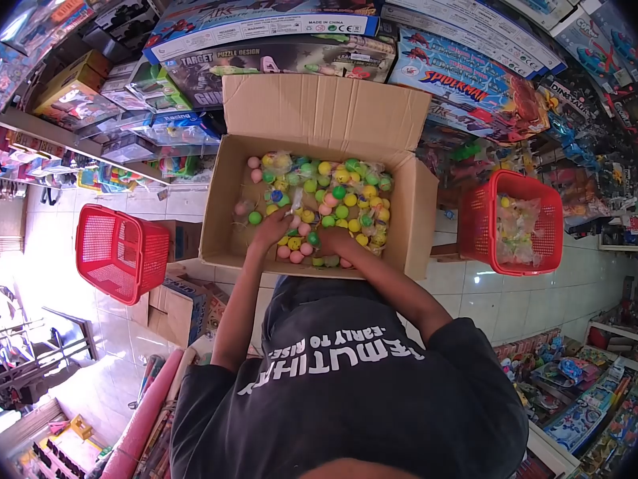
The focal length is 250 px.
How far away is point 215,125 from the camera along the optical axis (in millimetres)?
676

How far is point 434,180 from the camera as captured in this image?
0.596m

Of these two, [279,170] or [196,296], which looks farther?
[196,296]

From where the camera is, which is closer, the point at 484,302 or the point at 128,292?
the point at 128,292

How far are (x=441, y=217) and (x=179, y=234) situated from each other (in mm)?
1444

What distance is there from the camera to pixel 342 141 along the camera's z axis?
0.533 m

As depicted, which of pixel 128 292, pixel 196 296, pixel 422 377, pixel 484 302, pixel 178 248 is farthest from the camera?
pixel 484 302

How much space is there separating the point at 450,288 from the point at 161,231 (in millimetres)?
1581

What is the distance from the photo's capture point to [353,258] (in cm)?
52.0

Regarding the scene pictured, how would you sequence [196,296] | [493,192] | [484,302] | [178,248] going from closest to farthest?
[493,192] < [178,248] < [196,296] < [484,302]

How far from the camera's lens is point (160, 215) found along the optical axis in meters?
1.377

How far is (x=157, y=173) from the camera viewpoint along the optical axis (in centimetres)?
127.7

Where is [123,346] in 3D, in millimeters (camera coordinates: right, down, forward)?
(-1627, 888, 1408)

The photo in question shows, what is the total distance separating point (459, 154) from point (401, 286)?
2.297 feet

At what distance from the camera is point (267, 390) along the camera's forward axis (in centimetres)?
21.2

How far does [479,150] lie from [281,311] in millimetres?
862

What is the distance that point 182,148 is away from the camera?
1.111 m

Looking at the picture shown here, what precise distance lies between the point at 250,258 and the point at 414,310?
328mm

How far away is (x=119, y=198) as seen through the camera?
1344 millimetres

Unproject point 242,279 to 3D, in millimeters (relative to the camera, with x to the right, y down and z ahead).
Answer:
(-146, 76, 450)

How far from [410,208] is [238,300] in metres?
0.420

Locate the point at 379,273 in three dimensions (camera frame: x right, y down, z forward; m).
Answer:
(0.120, 0.067, 0.470)

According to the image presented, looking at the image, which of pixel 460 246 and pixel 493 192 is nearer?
pixel 493 192
